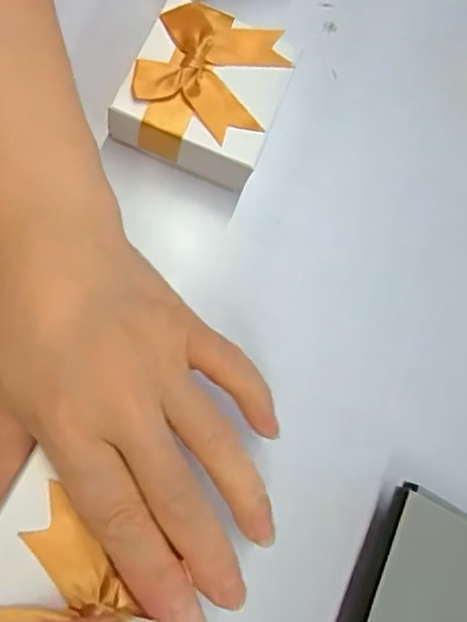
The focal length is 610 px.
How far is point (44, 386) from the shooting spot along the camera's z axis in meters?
0.209

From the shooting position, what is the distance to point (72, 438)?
0.210 metres

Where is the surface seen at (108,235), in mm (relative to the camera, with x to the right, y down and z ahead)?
(-48, -29, 223)

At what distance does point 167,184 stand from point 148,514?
148 mm

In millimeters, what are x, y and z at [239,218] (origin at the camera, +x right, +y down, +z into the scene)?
(2, -47, 298)

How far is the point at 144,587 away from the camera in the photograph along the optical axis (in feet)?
0.701

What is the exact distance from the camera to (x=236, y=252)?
0.985 feet

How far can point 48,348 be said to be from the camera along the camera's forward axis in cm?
20.8

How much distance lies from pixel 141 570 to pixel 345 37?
270 millimetres

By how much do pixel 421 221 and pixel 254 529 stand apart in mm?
162

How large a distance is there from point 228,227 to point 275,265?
0.029 metres

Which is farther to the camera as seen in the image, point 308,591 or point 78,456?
point 308,591

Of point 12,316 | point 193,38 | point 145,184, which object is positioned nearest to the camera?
point 12,316

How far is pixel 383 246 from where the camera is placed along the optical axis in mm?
304

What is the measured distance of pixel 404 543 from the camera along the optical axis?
262mm

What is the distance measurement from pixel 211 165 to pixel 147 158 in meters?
0.032

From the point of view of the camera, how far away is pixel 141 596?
215 millimetres

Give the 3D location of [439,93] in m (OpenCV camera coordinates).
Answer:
(0.109, -0.119, 0.328)

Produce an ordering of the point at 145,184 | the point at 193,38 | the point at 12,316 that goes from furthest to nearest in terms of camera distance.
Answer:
1. the point at 145,184
2. the point at 193,38
3. the point at 12,316

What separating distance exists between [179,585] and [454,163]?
0.757 ft

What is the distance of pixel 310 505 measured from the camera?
0.287 m

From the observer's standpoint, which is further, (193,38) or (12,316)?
(193,38)

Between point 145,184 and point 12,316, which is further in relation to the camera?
point 145,184
